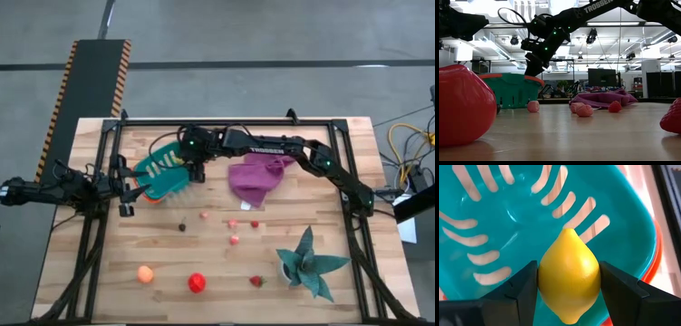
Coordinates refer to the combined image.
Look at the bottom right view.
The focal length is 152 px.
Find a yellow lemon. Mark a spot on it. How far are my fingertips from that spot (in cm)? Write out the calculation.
Where the fingertips would meet: pixel (573, 267), depth ≈ 10.9 cm
Yellow lemon: pixel (569, 274), depth ≈ 8.7 cm
Forward = object depth - fingertip depth = 8.7 - 10.9 = -2.2 cm
Right of the fingertips ≈ -0.4 cm
Down from the fingertips ≈ 0.0 cm
Total distance = √(forward² + right² + down²) = √((-2.2)² + (-0.4)² + 0.0²) = 2.2 cm
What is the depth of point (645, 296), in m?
0.060
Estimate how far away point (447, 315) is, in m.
0.035
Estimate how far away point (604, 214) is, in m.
0.160
